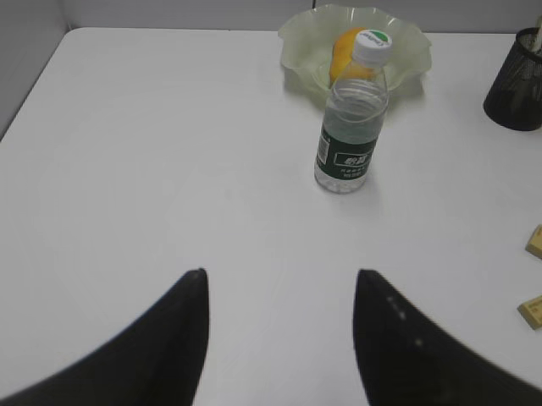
- Would sliding the yellow eraser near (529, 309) a little rightward in the image bring it nearer to the bottle near (356, 105)?
Options: no | yes
- no
- Which side of the yellow eraser is its far side from the gripper, right or left, as the camera sees it?
Options: left | right
- right
- Sliding a ruler held flat across the picture from its top edge downward, which of the bottle near (356, 105) or the yellow eraser does the ruler reach first?
Options: the bottle | the yellow eraser
- the bottle
